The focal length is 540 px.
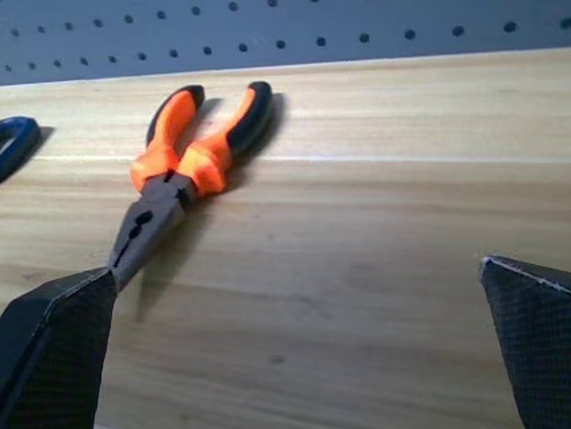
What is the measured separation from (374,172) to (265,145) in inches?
2.30

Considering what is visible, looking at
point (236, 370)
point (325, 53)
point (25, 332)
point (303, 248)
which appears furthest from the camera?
point (325, 53)

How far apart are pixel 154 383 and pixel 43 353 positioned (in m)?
0.108

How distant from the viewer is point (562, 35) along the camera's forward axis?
28.0cm

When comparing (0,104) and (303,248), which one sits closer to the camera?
(303,248)

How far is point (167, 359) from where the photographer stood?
0.568 ft

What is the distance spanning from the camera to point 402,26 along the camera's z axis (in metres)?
0.299

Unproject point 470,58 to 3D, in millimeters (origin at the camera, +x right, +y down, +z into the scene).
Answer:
(94, -79, 283)

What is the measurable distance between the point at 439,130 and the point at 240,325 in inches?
5.10

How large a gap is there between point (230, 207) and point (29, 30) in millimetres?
251

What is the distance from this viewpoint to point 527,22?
0.282 metres

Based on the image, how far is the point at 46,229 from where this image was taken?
24.5cm

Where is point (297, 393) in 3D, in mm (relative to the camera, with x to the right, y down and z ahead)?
(3, 53, 155)

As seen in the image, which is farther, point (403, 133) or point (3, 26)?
point (3, 26)

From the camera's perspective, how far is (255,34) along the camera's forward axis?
32.6 centimetres

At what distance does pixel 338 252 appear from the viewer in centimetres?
19.7

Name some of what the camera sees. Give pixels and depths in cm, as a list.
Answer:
- pliers [184, 173]: 23.4 cm

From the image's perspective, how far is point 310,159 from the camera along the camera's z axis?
0.803ft
